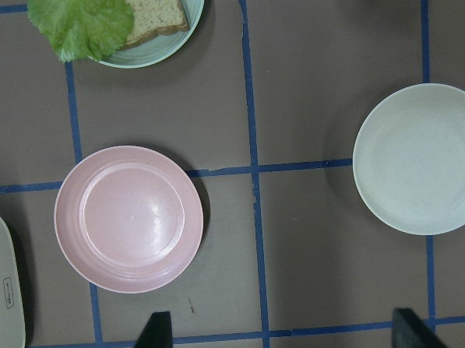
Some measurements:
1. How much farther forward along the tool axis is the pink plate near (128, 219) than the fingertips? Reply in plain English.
0.356 meters in the pointing direction.
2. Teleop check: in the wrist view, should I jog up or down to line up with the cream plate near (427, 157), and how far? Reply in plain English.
Estimate: 0.063 meters up.
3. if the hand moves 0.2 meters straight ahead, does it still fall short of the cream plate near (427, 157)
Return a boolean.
True
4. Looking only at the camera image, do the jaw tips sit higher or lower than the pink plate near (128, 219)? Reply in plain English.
The jaw tips are lower in the camera image.
